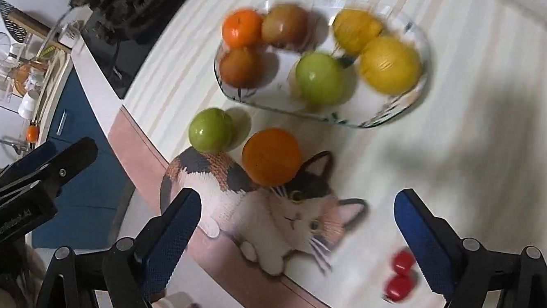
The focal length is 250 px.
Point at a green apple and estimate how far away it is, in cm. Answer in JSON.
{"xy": [210, 127], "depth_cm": 28.8}
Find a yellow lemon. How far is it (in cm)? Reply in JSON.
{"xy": [390, 64], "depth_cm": 22.0}
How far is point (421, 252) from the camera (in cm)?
8.0
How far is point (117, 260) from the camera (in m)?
0.058
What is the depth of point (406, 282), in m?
0.198
